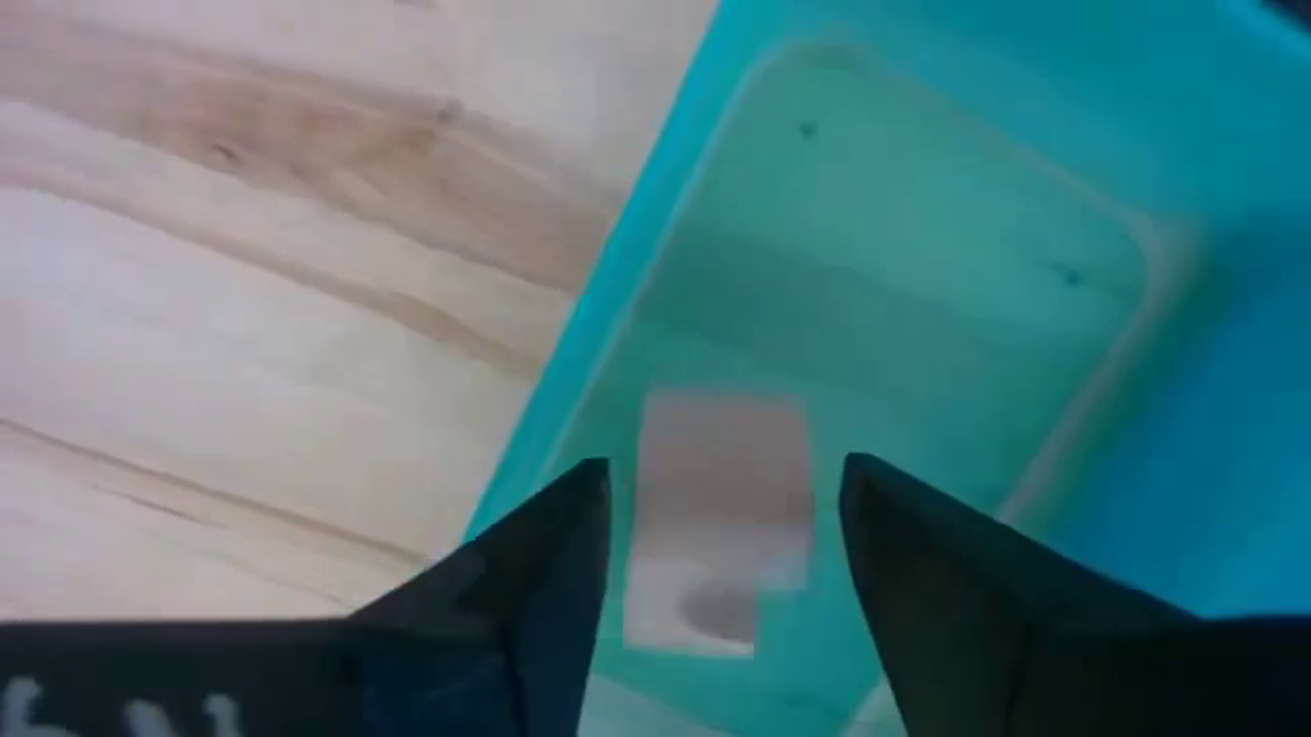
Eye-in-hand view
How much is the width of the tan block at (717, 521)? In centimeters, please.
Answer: approx. 2.8 cm
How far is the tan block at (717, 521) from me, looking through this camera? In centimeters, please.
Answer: approx. 10.4 cm
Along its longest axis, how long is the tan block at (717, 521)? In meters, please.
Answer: approx. 0.046 m
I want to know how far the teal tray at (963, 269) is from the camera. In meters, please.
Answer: approx. 0.158 m
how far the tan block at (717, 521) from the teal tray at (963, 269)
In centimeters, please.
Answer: approx. 9.6 cm
